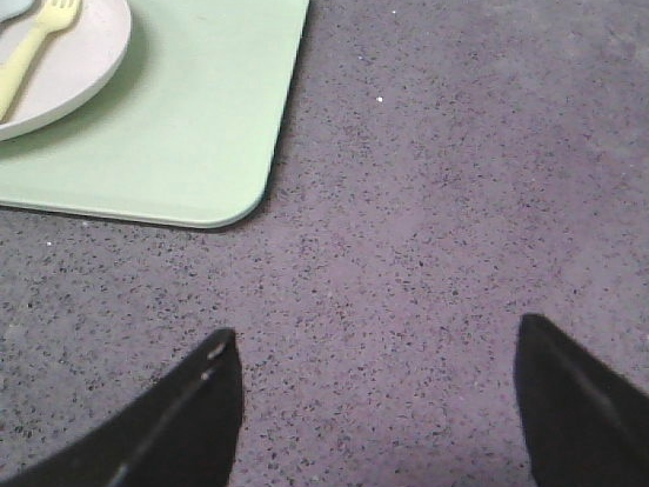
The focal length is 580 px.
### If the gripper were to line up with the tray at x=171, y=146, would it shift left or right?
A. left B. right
A

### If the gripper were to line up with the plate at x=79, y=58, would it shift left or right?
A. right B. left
B

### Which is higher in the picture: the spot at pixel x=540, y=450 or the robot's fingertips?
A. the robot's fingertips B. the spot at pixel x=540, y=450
A

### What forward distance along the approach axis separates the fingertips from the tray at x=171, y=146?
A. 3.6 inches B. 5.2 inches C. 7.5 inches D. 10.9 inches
D

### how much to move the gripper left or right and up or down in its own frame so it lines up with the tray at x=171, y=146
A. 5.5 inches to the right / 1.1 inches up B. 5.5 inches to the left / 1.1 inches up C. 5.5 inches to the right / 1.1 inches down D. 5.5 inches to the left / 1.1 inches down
D

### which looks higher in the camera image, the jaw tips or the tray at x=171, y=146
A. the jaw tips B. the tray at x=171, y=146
B

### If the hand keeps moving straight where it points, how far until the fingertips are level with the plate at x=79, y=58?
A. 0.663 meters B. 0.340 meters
B

